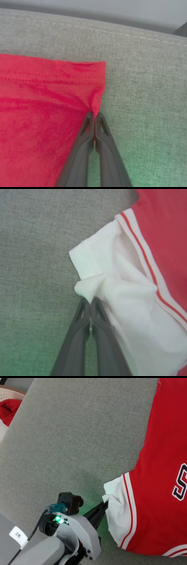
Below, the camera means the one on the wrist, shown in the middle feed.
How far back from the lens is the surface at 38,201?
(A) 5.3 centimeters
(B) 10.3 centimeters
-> B
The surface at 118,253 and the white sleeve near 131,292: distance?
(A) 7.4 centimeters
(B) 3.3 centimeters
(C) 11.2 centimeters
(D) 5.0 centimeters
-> B
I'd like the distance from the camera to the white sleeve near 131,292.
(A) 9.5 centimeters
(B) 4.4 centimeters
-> A
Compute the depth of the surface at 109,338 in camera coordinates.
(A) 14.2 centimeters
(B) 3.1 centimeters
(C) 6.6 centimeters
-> C
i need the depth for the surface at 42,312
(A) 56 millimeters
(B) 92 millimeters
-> B
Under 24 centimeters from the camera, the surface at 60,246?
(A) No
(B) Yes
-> B
